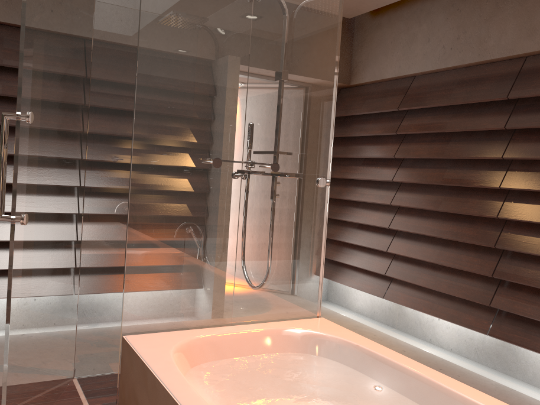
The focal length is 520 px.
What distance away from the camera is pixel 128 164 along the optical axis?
2.79 meters

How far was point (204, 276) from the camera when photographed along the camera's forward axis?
2092 mm

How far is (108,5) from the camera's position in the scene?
2.67 m

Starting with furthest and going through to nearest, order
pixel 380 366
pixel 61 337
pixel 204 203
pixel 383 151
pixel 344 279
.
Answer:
pixel 344 279, pixel 383 151, pixel 61 337, pixel 204 203, pixel 380 366

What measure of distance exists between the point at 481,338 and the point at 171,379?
2.73 metres

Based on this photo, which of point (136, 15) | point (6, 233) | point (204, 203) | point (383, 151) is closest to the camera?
point (204, 203)

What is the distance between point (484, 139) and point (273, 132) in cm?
195

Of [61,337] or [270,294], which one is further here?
[61,337]

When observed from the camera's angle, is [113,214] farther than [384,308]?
No

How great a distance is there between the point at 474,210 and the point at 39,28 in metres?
2.81

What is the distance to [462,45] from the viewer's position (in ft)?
12.2

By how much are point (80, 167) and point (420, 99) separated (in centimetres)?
259

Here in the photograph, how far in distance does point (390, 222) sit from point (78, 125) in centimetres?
261

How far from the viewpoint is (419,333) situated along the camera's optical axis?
412cm

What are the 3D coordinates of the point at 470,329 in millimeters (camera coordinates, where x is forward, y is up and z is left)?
(3506, -846, -1336)

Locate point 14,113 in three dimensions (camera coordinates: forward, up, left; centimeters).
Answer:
(188, 32, 92)

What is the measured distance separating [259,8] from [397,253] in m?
2.53

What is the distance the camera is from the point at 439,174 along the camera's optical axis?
3.80 m

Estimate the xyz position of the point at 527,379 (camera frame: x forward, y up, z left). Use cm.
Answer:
(332, -111, -162)

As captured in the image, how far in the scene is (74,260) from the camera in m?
2.59

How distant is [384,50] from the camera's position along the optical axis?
4.41 meters

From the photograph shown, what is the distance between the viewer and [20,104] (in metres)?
1.81

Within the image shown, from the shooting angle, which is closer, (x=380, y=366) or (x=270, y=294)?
(x=380, y=366)
